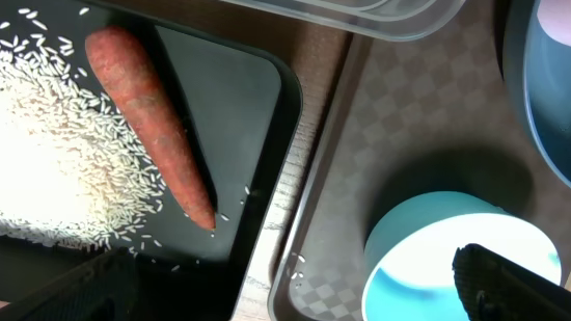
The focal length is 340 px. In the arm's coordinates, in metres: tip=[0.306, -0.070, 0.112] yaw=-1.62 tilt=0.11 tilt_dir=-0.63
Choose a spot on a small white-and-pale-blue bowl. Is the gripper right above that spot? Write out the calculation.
Small white-and-pale-blue bowl: pixel (443, 220)
Where the gripper would land: (280, 135)
Gap right in the picture ≈ 0.086 m
Gap up in the picture ≈ -0.037 m
Picture right, in the arm's axes = (cos(yaw), sin(yaw)) = (cos(-1.62), sin(-1.62)) = (-0.049, -0.999)
Picture up, in the arm's axes = (-sin(yaw), cos(yaw)) = (0.999, -0.049)
Move = gap right · picture right + gap up · picture up = 0.086 · (-0.049, -0.999) + (-0.037) · (0.999, -0.049) = (-0.041, -0.084) m
Goal = tip + move = (0.306, -0.070) + (-0.041, -0.084) = (0.265, -0.154) m
Length of the move = √((-0.041)² + (-0.084)²) = 0.093 m
Lined up (within 0.02 m)? 0.093 ≥ 0.02, so no
